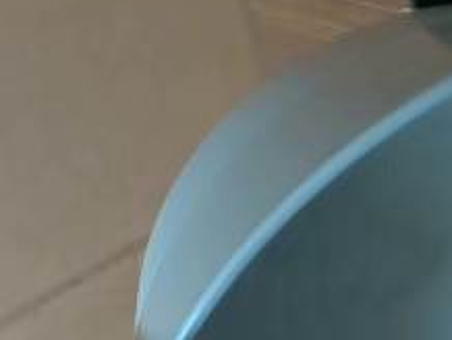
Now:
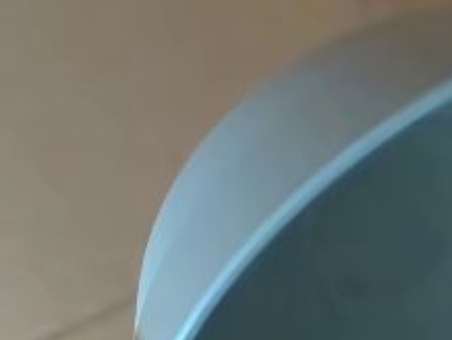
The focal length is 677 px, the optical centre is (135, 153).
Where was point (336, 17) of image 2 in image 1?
[218, 5]
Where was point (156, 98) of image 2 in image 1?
[36, 93]
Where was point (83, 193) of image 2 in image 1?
out of view
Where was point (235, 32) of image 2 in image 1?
[115, 22]
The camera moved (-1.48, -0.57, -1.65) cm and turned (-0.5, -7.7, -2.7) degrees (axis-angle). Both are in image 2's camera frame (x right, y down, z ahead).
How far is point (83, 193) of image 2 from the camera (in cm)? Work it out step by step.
In image 1: out of view, so can't triangulate
Estimated depth ≈ 39.8 cm
